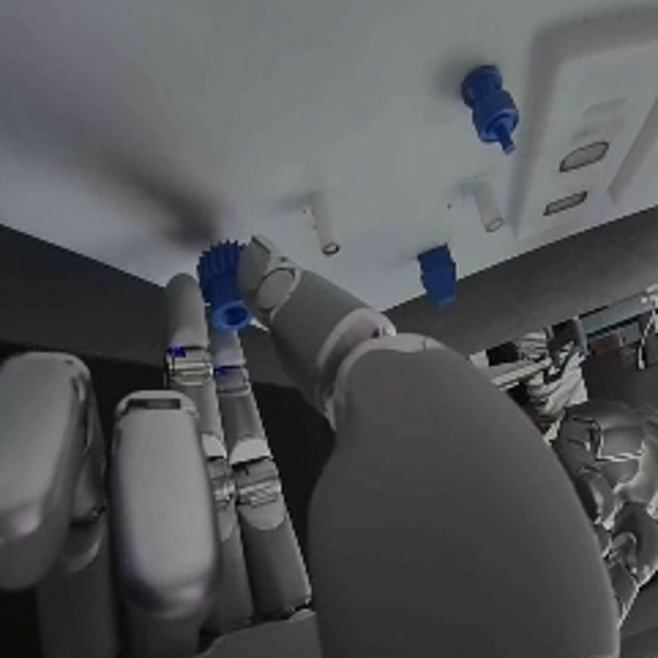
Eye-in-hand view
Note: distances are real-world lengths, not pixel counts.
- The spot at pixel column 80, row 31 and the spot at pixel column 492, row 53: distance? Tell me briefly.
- Estimated: 4.1 inches.
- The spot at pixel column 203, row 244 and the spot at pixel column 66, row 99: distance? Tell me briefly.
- Estimated: 2.9 inches.
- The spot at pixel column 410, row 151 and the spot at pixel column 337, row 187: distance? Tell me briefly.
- Estimated: 1.1 inches.
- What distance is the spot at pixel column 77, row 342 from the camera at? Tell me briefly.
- Depth: 7.0 inches.
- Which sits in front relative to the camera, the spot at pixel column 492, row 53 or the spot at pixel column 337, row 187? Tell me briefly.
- I'd say the spot at pixel column 492, row 53.
